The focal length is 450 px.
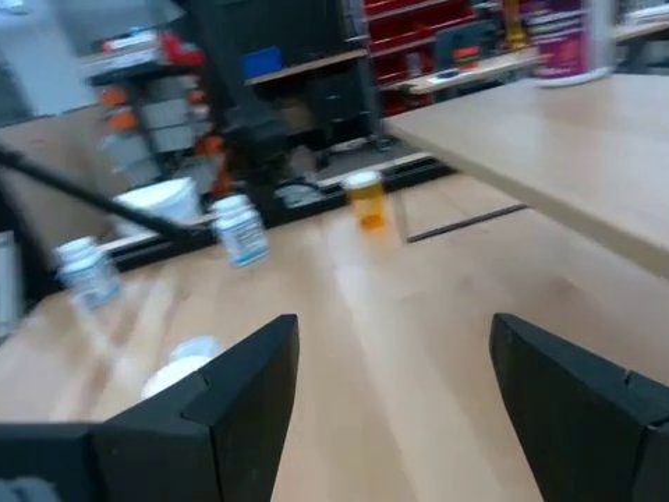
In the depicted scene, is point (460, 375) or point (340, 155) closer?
point (460, 375)

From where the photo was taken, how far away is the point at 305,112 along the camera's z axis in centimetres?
394.0

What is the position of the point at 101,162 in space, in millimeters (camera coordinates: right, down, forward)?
(-1867, -708, 3671)

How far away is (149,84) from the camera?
8.535 ft

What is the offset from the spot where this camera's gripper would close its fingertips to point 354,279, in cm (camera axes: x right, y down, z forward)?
(0.7, 1.1, 37.5)

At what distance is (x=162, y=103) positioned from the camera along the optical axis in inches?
101.51

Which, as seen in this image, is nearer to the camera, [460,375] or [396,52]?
[460,375]

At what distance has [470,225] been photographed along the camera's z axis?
530 mm

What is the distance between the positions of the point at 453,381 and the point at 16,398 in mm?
416

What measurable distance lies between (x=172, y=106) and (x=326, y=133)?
1.66 m

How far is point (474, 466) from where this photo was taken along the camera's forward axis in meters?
0.25

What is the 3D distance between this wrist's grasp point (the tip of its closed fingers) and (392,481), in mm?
184

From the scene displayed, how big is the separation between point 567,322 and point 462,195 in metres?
0.31

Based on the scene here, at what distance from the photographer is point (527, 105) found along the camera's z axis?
36.5cm

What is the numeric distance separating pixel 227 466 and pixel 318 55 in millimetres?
4077

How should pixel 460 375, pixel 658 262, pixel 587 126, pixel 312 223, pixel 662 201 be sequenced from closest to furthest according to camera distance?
pixel 658 262, pixel 662 201, pixel 587 126, pixel 460 375, pixel 312 223

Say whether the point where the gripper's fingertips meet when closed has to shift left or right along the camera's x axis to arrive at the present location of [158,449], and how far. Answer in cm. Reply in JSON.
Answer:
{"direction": "left", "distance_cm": 3.2}

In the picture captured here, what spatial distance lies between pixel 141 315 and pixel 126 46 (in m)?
2.34

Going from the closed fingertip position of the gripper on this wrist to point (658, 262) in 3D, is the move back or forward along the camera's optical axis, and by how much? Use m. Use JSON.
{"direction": "forward", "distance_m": 0.031}

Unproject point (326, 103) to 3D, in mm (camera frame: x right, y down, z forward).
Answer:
(-64, -1270, 3916)

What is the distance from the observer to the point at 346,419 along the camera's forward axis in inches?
12.05

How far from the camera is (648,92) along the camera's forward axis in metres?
0.31

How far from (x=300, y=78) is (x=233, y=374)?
13.316ft

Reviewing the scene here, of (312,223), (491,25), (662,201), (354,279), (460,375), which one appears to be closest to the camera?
(662,201)

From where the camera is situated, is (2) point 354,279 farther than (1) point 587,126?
Yes

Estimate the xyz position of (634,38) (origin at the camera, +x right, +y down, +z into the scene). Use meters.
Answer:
(1.586, -1.123, 2.315)

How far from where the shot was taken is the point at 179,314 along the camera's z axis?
515 millimetres
